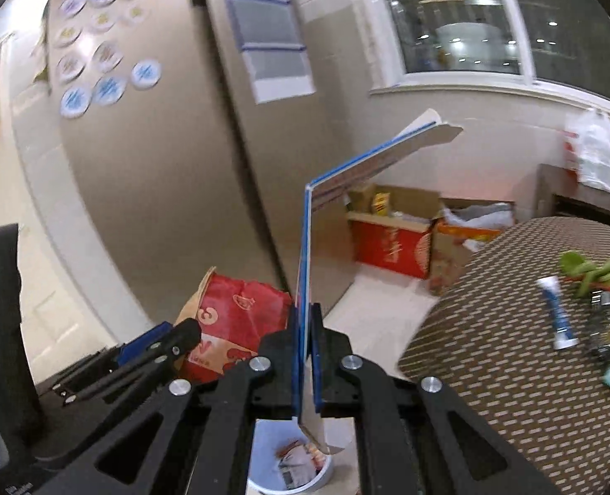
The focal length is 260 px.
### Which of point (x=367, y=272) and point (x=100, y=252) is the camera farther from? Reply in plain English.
Of point (x=367, y=272) and point (x=100, y=252), the camera is farther from point (x=367, y=272).

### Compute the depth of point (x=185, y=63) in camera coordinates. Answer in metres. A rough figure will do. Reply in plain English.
Point (x=185, y=63) is at a depth of 0.48 m.

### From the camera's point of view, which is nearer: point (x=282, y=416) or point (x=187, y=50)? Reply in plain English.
Of point (x=187, y=50) and point (x=282, y=416), the one nearer the lens is point (x=282, y=416).

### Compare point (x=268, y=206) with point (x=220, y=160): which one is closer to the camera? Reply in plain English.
The nearer to the camera, of point (x=268, y=206) and point (x=220, y=160), is point (x=220, y=160).

